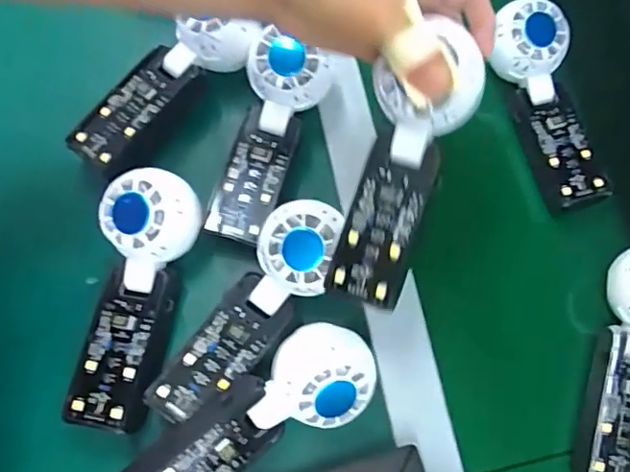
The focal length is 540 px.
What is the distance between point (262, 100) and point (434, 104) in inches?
6.36

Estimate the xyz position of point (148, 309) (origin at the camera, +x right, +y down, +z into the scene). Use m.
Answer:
(-0.110, 0.049, 0.369)

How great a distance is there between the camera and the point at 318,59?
1.304 ft

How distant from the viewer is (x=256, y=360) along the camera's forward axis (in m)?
0.362

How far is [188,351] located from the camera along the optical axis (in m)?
0.358

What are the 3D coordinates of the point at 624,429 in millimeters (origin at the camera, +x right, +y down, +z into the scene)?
(206, 129, 344)

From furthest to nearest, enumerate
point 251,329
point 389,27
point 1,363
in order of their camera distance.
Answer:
1. point 1,363
2. point 251,329
3. point 389,27

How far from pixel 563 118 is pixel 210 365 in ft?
1.056

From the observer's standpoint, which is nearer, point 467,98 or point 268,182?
point 467,98

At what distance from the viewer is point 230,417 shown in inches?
12.90

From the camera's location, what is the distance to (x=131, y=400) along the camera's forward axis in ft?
1.153

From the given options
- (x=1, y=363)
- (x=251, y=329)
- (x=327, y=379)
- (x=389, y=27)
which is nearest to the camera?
(x=389, y=27)

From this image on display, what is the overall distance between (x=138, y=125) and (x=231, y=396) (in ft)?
0.689

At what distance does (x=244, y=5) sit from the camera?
0.306 m

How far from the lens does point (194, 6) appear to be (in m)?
0.310

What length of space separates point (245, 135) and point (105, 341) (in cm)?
17.2

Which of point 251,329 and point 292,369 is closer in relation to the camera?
point 292,369

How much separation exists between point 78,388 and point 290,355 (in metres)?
0.141

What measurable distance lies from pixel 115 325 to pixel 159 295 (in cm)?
3.4

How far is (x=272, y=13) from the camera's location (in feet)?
1.009

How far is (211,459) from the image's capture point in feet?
1.062

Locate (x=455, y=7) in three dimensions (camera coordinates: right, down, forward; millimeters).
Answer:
(83, -134, 317)
